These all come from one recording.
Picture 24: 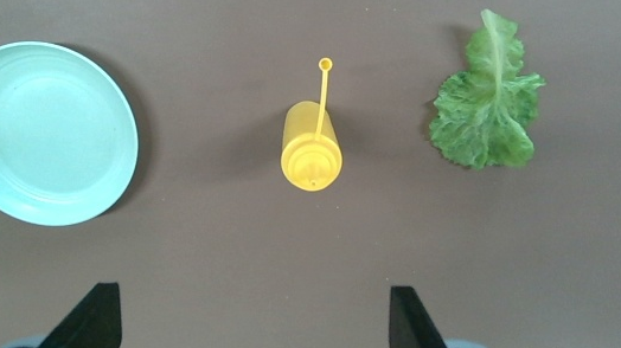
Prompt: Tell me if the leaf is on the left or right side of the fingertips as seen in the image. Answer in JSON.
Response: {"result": "right"}

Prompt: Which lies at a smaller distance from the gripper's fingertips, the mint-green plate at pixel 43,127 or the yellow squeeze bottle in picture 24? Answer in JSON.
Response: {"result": "yellow squeeze bottle"}

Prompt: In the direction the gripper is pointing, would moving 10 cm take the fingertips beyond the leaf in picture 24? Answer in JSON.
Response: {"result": false}

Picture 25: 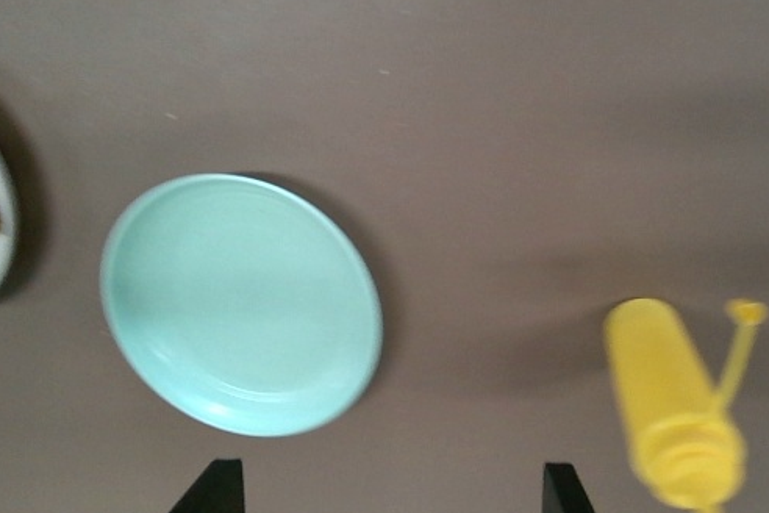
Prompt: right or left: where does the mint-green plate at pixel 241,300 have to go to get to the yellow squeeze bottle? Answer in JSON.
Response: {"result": "right"}

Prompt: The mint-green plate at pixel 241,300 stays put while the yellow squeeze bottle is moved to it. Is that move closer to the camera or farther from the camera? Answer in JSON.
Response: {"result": "farther"}

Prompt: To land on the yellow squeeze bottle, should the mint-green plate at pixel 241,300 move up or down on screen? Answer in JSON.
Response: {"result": "down"}

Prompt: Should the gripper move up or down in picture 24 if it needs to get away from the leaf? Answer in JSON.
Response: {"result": "down"}

